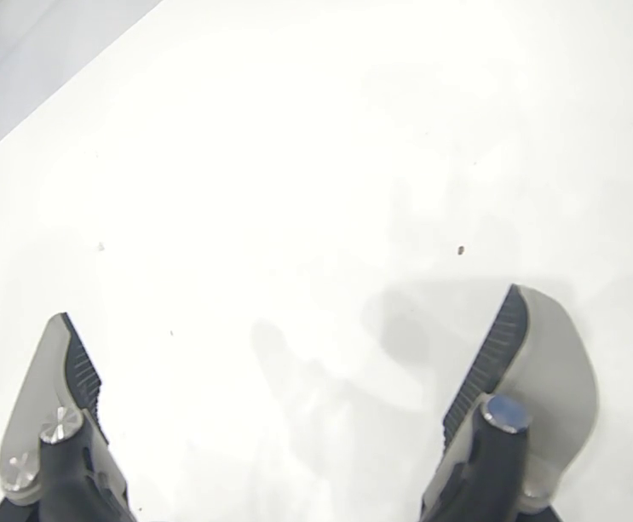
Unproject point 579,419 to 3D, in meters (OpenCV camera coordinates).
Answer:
(0.051, 0.031, 0.083)

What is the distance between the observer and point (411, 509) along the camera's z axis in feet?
0.55

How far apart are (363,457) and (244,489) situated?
6.9 centimetres

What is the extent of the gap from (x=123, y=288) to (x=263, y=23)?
19.8cm

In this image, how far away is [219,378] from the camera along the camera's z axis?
8.81 inches

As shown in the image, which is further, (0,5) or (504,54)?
(0,5)

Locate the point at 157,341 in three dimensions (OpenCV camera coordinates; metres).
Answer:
(-0.100, 0.052, 0.252)

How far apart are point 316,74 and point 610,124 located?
13.9 cm

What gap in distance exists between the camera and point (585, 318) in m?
0.16

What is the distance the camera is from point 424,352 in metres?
0.18

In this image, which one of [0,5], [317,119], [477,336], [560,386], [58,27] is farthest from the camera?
[0,5]

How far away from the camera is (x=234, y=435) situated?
0.695 ft

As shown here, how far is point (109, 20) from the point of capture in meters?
1.69

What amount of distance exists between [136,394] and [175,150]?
168mm

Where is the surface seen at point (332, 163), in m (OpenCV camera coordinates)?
(0.010, -0.049, 0.221)

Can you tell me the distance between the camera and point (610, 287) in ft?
0.52

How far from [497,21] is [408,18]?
0.141ft

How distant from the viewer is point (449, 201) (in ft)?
0.62

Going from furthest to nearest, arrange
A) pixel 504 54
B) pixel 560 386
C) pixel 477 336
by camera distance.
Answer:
pixel 504 54 → pixel 477 336 → pixel 560 386

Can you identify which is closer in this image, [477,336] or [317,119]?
[477,336]

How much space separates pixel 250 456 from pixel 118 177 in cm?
22.7

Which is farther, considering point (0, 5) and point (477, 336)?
point (0, 5)

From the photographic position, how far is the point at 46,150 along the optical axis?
372mm
